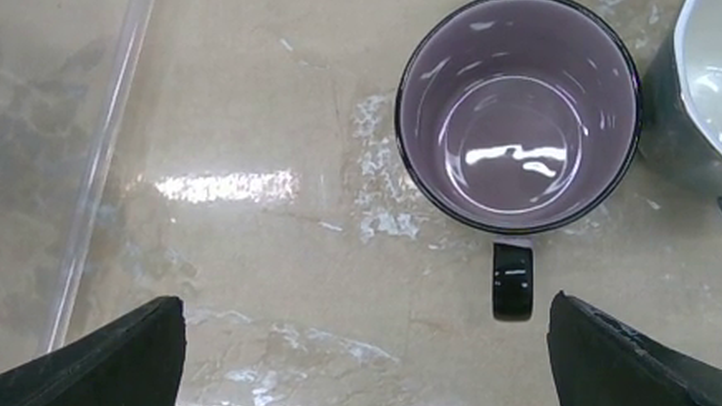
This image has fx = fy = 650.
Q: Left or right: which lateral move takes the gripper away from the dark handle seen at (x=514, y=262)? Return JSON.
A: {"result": "left"}
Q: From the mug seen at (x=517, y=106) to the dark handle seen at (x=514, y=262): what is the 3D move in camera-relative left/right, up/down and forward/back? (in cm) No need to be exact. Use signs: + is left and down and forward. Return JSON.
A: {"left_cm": 2, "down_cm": 7, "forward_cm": -7}
